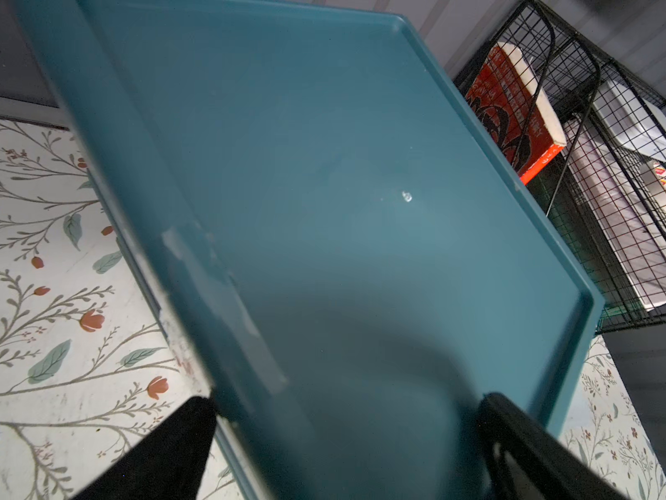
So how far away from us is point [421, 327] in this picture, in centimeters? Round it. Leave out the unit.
10
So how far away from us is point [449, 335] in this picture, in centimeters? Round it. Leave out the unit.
11
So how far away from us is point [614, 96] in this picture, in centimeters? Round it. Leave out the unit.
35
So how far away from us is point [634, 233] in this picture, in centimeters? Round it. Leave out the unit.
34
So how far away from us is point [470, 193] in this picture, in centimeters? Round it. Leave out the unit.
15
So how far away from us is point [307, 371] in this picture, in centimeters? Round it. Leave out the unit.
8
